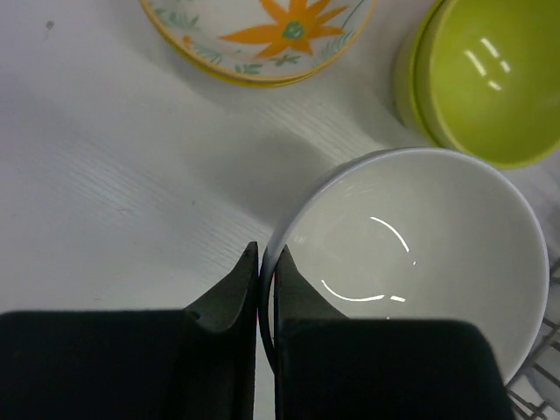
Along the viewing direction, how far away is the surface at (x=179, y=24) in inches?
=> approximately 6.1 inches
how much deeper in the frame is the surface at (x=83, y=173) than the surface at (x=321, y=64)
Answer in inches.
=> approximately 1.9 inches
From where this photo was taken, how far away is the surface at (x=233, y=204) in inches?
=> approximately 9.3 inches
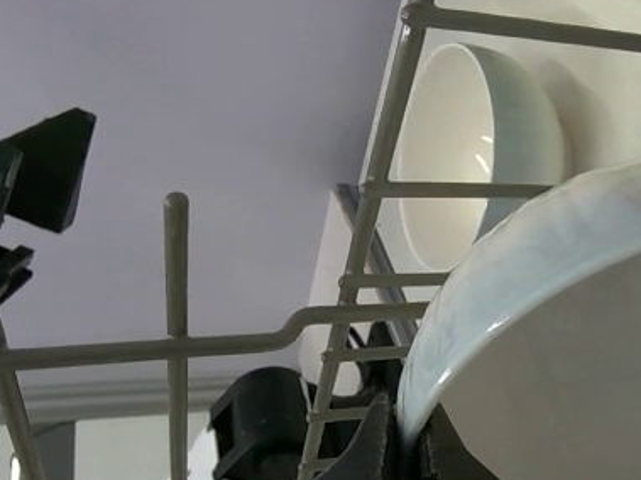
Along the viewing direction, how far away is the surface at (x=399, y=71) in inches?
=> approximately 5.1 inches
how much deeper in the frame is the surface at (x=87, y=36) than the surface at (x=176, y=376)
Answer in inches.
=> approximately 18.0 inches
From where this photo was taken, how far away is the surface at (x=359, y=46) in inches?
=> approximately 26.0 inches
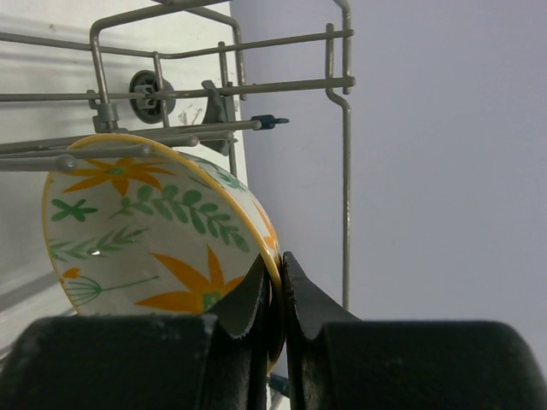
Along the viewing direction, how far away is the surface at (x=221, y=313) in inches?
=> approximately 3.2 inches
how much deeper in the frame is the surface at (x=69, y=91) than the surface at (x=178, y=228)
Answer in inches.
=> approximately 1.3 inches
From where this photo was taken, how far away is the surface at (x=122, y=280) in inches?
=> approximately 6.7 inches
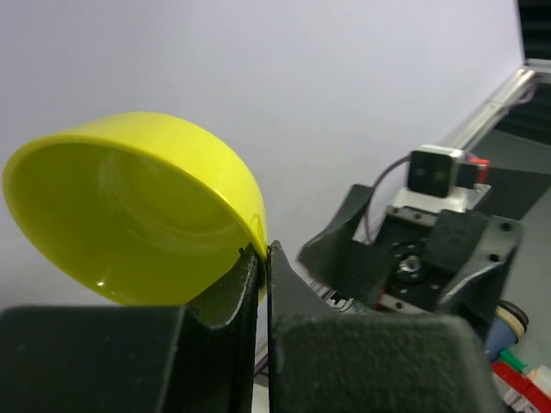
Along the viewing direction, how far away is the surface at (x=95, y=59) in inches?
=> approximately 15.0 inches
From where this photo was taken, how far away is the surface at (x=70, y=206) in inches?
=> approximately 6.2 inches
